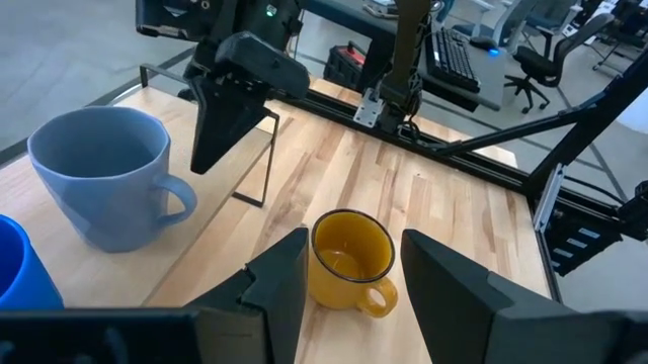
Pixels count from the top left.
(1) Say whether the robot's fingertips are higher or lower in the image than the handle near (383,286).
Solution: Higher.
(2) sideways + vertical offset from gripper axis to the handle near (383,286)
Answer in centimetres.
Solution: Right 6.2 centimetres, then down 21.6 centimetres.
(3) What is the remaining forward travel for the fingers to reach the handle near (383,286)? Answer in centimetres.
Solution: Around 26.1 centimetres.
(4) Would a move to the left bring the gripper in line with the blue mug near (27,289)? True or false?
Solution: True.
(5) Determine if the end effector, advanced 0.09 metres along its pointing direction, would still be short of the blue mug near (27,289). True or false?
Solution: False.
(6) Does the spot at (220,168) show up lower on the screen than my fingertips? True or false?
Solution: False.
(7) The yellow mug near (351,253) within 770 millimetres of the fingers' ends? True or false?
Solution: True.
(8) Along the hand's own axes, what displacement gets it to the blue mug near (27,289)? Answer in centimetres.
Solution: Left 16.7 centimetres, then down 5.4 centimetres, then forward 4.4 centimetres.
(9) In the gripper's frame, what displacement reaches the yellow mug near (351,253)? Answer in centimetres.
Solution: Right 2.8 centimetres, then down 22.2 centimetres, then forward 35.3 centimetres.
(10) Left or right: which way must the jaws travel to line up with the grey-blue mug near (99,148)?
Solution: Left.
